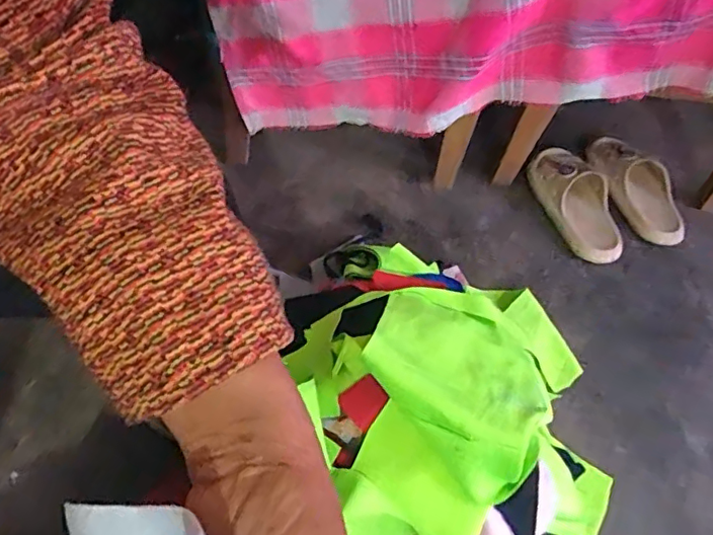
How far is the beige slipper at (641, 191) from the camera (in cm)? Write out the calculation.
Edge pixels: (607, 137), (677, 245)
Actual size parallel to the image plane ≈ 21.6 cm
Size in the image = √((677 − 607)² + (245 − 137)²) = 129 px
Focal length ≈ 570 px
Depth = focal length × actual size / size in the image = 570 × 21.6 / 129 = 95.4 cm
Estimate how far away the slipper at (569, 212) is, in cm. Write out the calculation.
Edge pixels: (543, 149), (616, 261)
Actual size parallel to the image plane ≈ 21.4 cm
Size in the image = √((616 − 543)² + (261 − 149)²) = 134 px
Depth = focal length × actual size / size in the image = 570 × 21.4 / 134 = 91.0 cm
